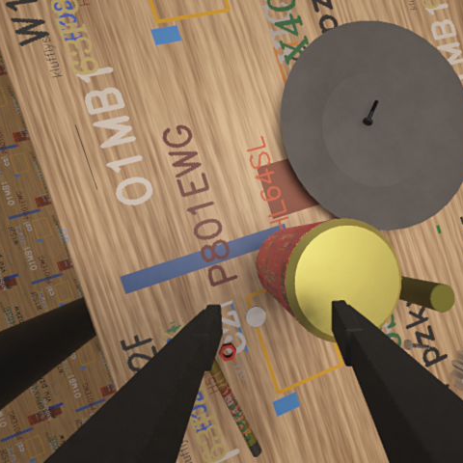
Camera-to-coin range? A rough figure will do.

I'd say 26 centimeters.

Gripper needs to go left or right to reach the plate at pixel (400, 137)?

My answer: right.

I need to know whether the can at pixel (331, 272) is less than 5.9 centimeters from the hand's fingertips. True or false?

true

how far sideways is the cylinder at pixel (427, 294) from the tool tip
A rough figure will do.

My estimate is 12 centimeters right.

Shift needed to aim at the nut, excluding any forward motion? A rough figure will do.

I'd say 4 centimeters left and 9 centimeters down.

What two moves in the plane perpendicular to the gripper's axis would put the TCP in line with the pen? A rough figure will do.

Shift 3 centimeters left and 14 centimeters down.

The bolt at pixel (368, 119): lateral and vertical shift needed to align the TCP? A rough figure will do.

Jog 9 centimeters right and 11 centimeters up.

